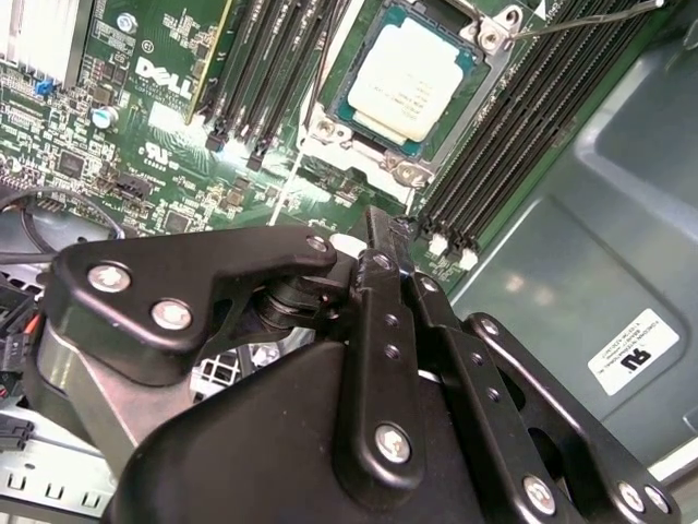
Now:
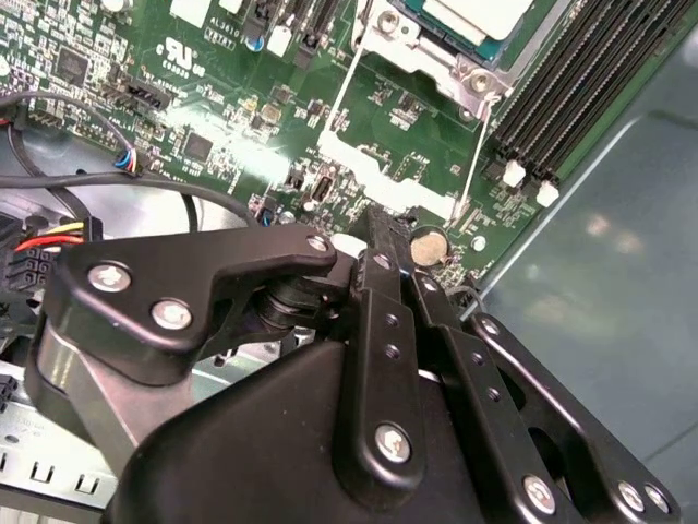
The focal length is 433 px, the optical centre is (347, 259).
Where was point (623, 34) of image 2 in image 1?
[524, 132]
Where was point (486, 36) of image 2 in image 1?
[407, 139]
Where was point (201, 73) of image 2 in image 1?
[175, 167]
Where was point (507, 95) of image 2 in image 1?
[430, 181]
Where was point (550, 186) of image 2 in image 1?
[470, 253]
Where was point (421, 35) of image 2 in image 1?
[353, 138]
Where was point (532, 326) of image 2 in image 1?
hidden
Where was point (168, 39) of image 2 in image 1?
[148, 143]
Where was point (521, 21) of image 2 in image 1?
[437, 124]
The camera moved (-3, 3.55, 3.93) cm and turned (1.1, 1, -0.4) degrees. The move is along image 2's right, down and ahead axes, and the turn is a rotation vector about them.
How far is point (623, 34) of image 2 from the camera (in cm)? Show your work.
Same point in image 1: (524, 132)
Lens distortion: small
Corrected for the turn = (524, 132) rotated by (-1.1, -1, 0.4) degrees = (515, 143)
Disparity in y = 143 − 34 = 109 px
Pixels from centre = 143 − 259 = -116 px
Depth = (focal length × move down − pixels from centre × move ahead) ÷ disparity = (433 × 3.55 − (-116) × 3.93) ÷ 109 = (1537.15 − (-455.88)) ÷ 109 = 1993.03 ÷ 109 = 18.3 cm
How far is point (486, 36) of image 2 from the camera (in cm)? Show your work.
Same point in image 1: (407, 139)
Lens distortion: small
Corrected for the turn = (407, 139) rotated by (-1.1, -1, 0.4) degrees = (400, 149)
Disparity in y = 149 − 36 = 113 px
Pixels from centre = 149 − 259 = -110 px
Depth = (focal length × move down − pixels from centre × move ahead) ÷ disparity = (433 × 3.55 − (-110) × 3.93) ÷ 113 = (1537.15 − (-432.3)) ÷ 113 = 1969.45 ÷ 113 = 17.4 cm
